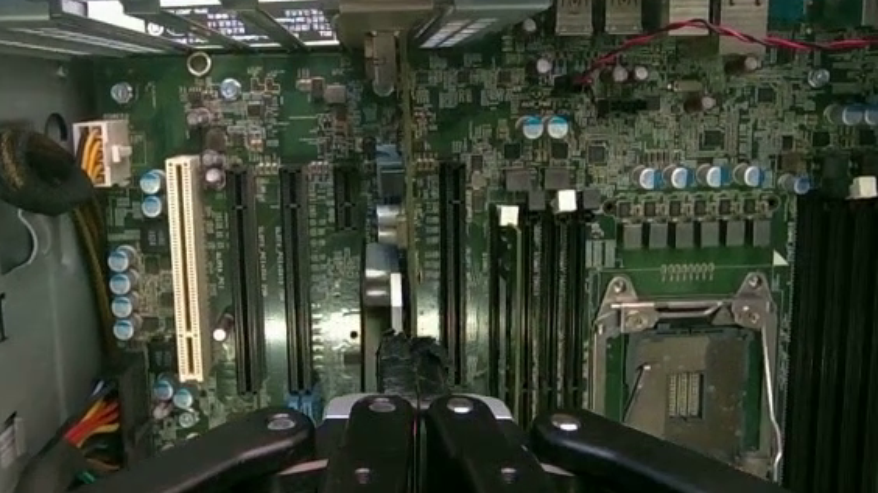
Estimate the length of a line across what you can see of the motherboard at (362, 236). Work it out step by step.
Actual span: about 27.5 cm
Edges: (109, 241), (795, 229)
Span in the image = sqrt((795 - 109)^2 + (241 - 229)^2) = 686 px
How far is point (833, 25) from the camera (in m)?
0.23
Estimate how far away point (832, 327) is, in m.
0.25
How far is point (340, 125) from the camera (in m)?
0.24
